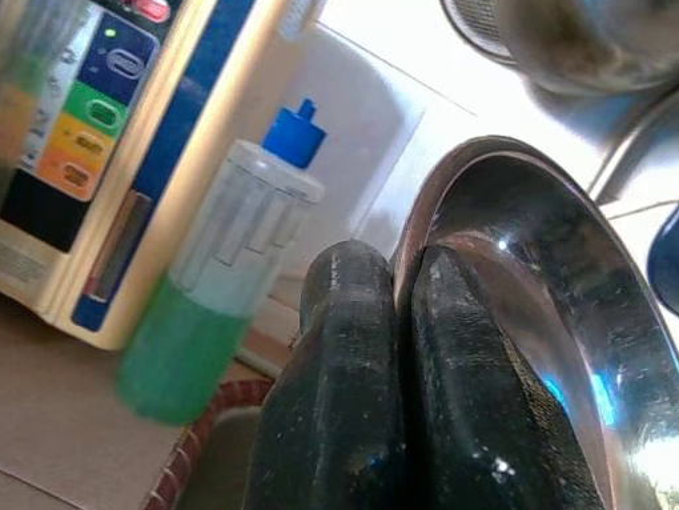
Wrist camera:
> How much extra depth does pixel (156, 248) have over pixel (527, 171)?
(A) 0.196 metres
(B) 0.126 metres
B
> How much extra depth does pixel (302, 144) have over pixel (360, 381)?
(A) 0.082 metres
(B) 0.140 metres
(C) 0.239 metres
C
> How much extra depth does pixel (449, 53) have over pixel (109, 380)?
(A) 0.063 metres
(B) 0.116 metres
B
